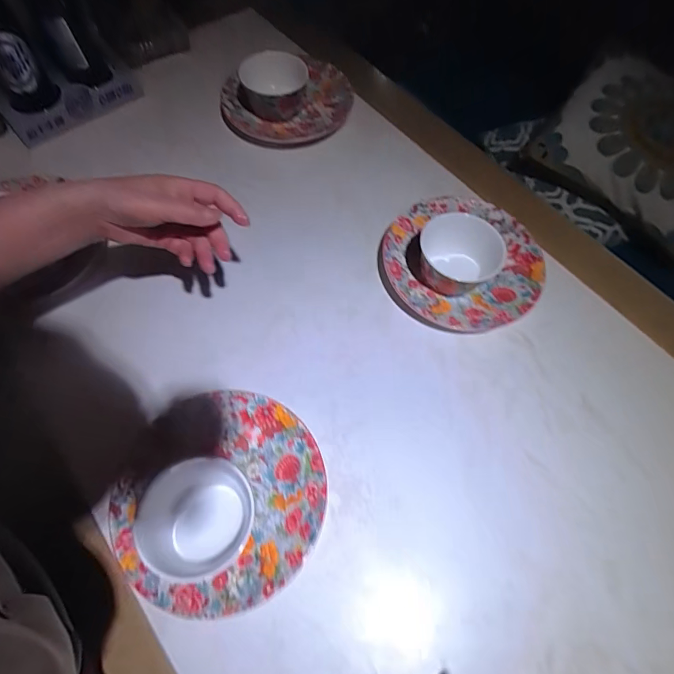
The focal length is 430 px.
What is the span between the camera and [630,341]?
0.531 meters

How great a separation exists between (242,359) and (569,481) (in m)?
0.400

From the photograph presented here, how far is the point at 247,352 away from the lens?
538 mm

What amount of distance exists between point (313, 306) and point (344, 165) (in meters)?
0.285

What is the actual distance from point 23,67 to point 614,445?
36.57 inches

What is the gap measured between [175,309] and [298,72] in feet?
1.441

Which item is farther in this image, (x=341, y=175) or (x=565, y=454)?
(x=341, y=175)

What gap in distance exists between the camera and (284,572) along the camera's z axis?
0.399m

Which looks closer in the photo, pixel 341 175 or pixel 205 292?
pixel 205 292

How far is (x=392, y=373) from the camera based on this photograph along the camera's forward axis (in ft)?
1.728

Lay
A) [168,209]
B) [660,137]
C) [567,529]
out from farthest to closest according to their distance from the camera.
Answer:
[660,137]
[567,529]
[168,209]

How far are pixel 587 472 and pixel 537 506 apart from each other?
0.235 ft

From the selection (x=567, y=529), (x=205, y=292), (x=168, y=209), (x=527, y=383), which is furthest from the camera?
(x=205, y=292)

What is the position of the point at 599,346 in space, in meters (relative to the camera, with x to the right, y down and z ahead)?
(0.322, 0.012, 0.525)

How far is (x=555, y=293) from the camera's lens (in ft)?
1.781

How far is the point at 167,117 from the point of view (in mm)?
725

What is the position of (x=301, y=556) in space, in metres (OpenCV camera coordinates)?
(-0.033, 0.208, 0.406)

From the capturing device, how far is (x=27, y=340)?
0.533 metres

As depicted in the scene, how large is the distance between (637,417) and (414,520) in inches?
11.24

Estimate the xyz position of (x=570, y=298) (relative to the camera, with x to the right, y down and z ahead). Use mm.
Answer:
(296, -49, 546)

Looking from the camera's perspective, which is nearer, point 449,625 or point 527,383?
point 449,625

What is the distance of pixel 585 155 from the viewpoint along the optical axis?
86.5 centimetres

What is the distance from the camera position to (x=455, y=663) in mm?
399
